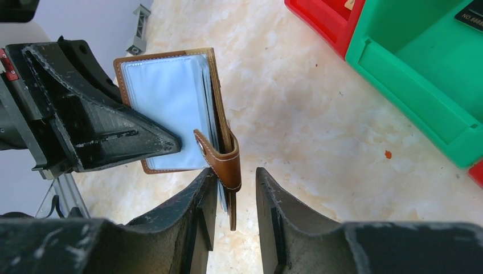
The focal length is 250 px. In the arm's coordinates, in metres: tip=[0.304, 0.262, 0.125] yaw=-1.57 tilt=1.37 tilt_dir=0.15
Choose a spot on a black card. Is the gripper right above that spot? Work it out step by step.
Black card: at (470, 15)
Going straight down, the gripper lands at: (308, 203)
Gap right in the image ≈ 0.154 m
Gap up in the image ≈ 0.119 m
Image right, in the arm's axes = (cos(yaw), sin(yaw)) = (cos(-1.57), sin(-1.57)) = (0.001, -1.000)
Image up, in the arm's axes = (-sin(yaw), cos(yaw)) = (1.000, 0.001)
Move = gap right × image right + gap up × image up = 0.154 × (0.001, -1.000) + 0.119 × (1.000, 0.001) = (0.119, -0.154) m
New position = tip + move = (0.304, 0.262) + (0.119, -0.154) = (0.423, 0.108) m
Distance to move = √(0.119² + (-0.154)²) = 0.195 m
Lined up (within 0.02 m)? 0.195 ≥ 0.02, so no
